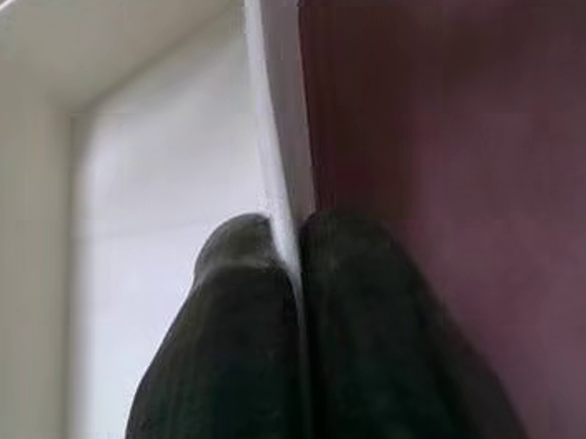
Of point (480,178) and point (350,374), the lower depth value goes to point (350,374).
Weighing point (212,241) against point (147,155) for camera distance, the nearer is point (212,241).
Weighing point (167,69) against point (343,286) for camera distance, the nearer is point (343,286).
